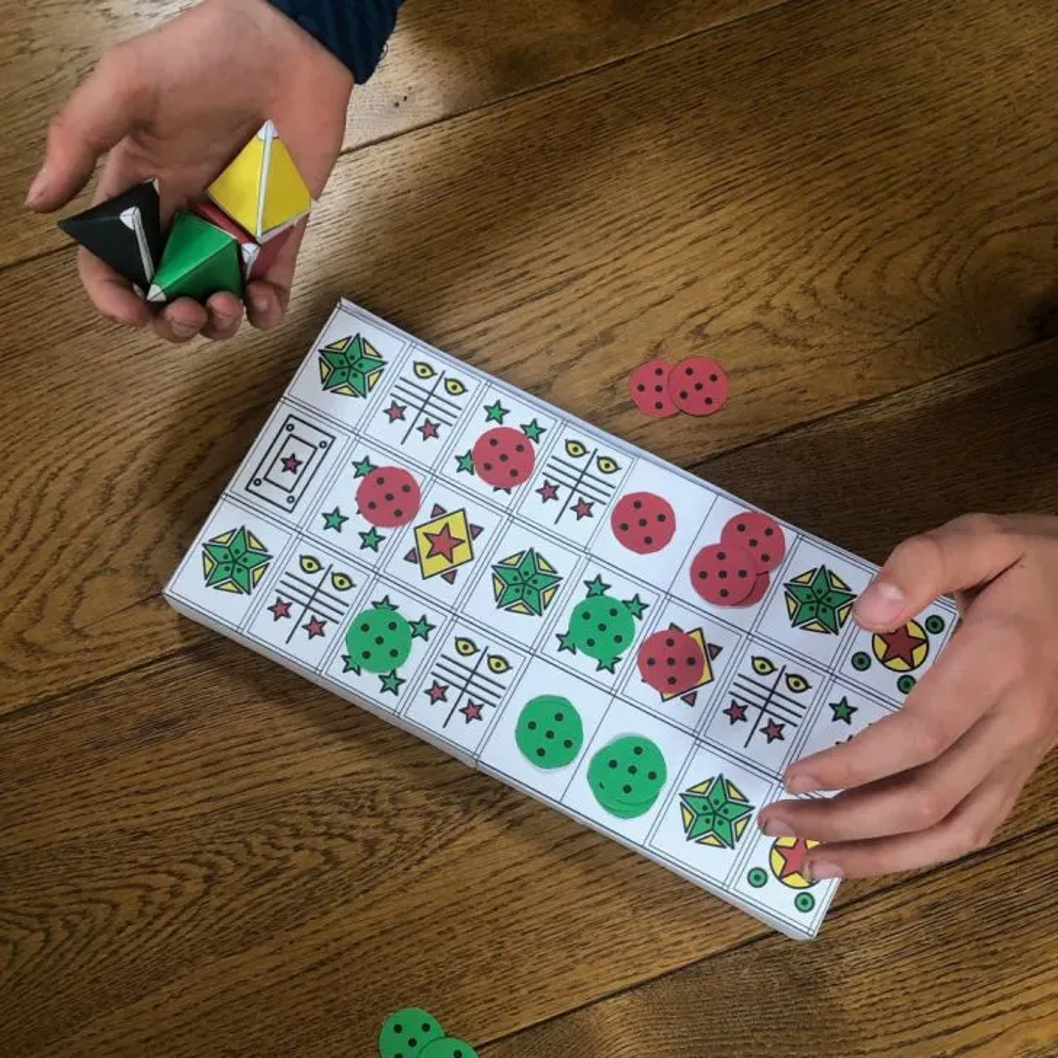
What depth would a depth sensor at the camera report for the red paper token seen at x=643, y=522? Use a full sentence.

The z-distance from the camera to the red paper token seen at x=643, y=522 is 70.1 centimeters.

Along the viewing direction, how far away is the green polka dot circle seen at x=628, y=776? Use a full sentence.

The range from the camera to the green polka dot circle seen at x=628, y=776 is 67.9 centimeters.

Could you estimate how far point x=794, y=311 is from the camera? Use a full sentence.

The distance from the camera to point x=794, y=311 is 73.2 centimeters.

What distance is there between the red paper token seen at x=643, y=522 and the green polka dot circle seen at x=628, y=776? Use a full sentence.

The distance of the red paper token seen at x=643, y=522 from the green polka dot circle seen at x=628, y=776 is about 9.7 centimeters.

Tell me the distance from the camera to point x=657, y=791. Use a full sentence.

From the viewpoint of this photo, point x=657, y=791 is 67.7 centimeters away.

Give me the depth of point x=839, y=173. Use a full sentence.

The scene depth at point x=839, y=173 is 74.6 centimeters.

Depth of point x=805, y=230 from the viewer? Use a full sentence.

Looking through the camera, point x=805, y=230 is about 74.0 centimeters away.

